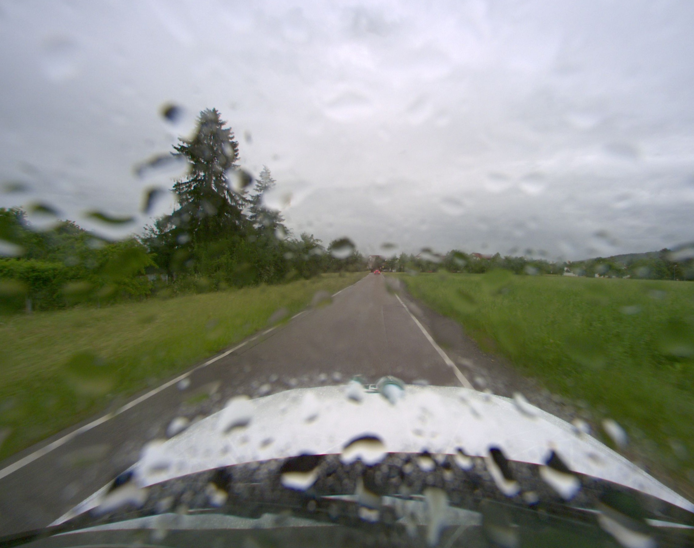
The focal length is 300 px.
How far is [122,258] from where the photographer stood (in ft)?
56.8

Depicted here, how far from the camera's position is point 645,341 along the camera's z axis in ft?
15.0

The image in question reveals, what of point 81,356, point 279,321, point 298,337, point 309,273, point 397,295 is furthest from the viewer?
point 309,273

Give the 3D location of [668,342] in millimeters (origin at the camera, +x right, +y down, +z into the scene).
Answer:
(5200, 1097, 4388)

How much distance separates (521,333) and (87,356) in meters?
7.65

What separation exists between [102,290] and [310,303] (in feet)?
33.2

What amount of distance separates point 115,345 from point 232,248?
2620 centimetres

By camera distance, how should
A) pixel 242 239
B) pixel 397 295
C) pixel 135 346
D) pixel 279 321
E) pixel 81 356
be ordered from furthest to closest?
pixel 242 239, pixel 397 295, pixel 279 321, pixel 135 346, pixel 81 356

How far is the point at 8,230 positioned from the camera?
1262cm

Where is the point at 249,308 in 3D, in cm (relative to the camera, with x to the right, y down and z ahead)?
(-296, 106, 946)

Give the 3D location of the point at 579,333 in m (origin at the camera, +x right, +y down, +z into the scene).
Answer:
(4.34, 1.10, 5.19)

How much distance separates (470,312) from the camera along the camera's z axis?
8667 mm

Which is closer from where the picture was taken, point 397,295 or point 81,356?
point 81,356

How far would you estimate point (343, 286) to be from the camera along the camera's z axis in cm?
3050

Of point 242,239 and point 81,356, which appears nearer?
point 81,356

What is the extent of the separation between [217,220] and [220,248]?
15.4 feet

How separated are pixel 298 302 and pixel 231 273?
592 inches

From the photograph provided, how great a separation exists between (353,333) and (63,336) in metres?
6.32

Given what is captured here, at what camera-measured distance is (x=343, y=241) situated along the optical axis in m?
62.3

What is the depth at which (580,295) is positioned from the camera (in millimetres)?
9852

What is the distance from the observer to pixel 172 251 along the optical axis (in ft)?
96.5

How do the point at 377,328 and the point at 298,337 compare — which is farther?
the point at 377,328

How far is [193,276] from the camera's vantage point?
22.5 m
